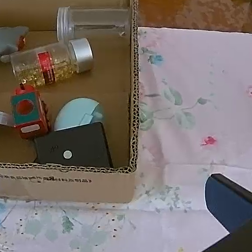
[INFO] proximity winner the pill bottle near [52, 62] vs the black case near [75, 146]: black case
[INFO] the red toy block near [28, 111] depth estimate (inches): 12
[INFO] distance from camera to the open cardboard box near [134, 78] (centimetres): 31
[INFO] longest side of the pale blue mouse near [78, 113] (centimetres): 5
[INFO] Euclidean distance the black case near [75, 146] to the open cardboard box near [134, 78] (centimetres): 9
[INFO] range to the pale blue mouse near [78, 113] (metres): 0.33
